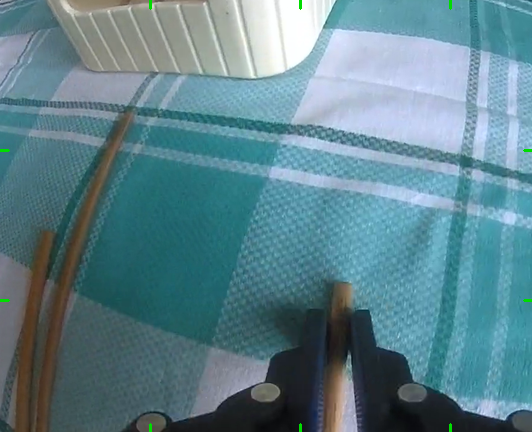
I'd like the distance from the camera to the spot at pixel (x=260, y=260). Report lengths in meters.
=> 0.138
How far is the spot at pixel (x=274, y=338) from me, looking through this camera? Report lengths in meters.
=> 0.125
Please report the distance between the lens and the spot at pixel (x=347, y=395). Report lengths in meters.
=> 0.113
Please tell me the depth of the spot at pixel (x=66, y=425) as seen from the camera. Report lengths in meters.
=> 0.122
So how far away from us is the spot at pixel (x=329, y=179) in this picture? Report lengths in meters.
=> 0.147
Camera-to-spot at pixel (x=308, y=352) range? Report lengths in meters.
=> 0.097
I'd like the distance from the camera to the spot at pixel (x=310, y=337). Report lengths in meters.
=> 0.104
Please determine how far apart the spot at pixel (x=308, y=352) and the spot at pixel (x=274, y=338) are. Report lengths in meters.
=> 0.030
